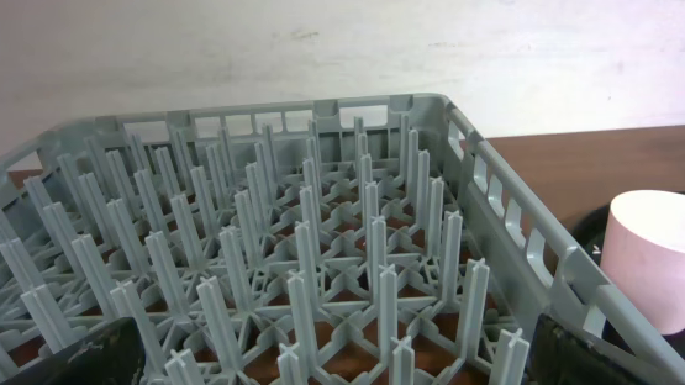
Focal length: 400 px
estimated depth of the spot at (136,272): 366 millimetres
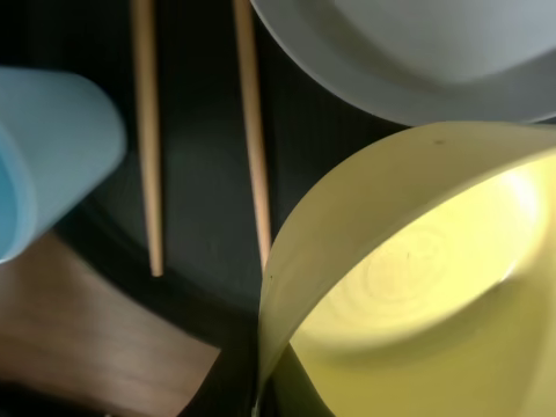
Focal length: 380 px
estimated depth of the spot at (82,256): 235 millimetres
